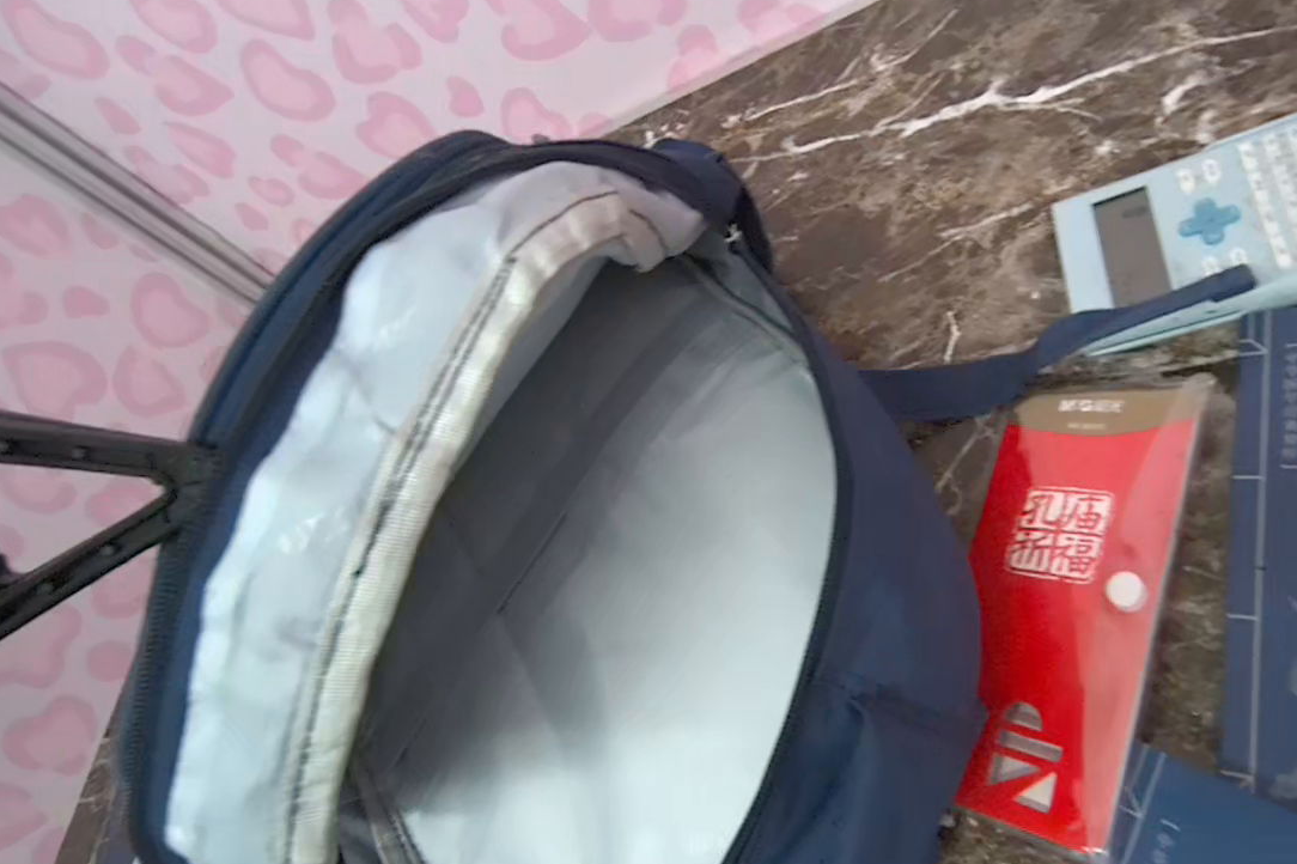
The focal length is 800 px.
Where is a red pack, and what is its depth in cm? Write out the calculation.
Position in the image: (1091, 473)
Edge pixels: (1014, 826), (1108, 389)
Span in pixels = √((1108 - 1014)² + (826 - 389)²) = 447 px
Physical span ≈ 16.9 cm
Depth = focal length × physical span / span in pixels = 800 × 16.9 / 447 = 30.2 cm
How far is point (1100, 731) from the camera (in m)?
0.29
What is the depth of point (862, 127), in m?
0.49
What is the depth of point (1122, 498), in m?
0.32
